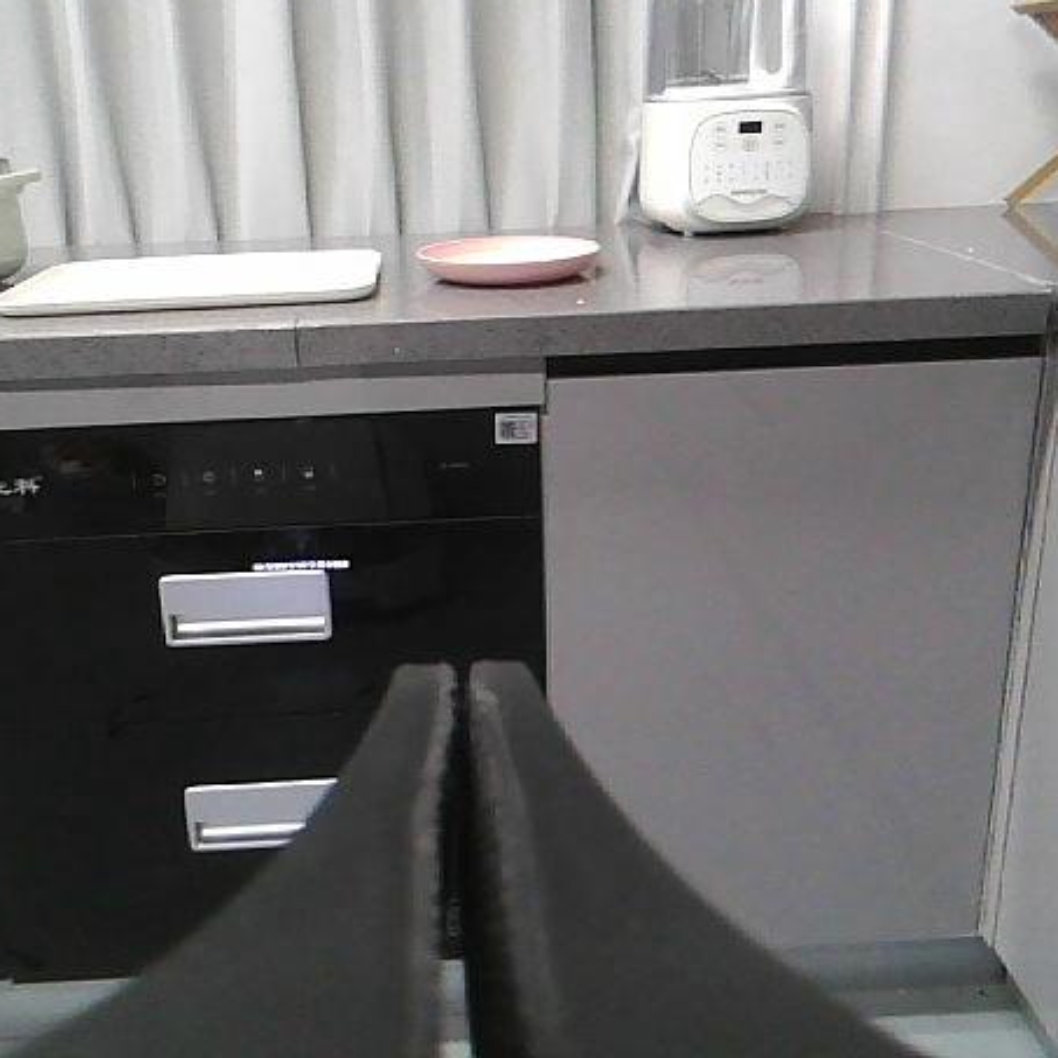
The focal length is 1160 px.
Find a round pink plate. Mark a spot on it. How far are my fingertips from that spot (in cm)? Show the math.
Where the fingertips would meet: at (461, 754), depth ~ 12.0 cm
Round pink plate: at (571, 258), depth ~ 116.3 cm
Ahead = object depth - fingertip depth = 116.3 - 12.0 = 104.3 cm
Right of the fingertips ~ 11.1 cm
Down from the fingertips ~ -23.8 cm
Straight-line distance = sqrt(ahead**2 + right**2 + down**2) = sqrt(104.3**2 + 11.1**2 + (-23.8)**2) = 107.6 cm
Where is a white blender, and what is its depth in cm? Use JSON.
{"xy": [727, 110], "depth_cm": 139.4}
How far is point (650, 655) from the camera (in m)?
1.158
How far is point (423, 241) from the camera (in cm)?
155.2
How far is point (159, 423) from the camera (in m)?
1.076
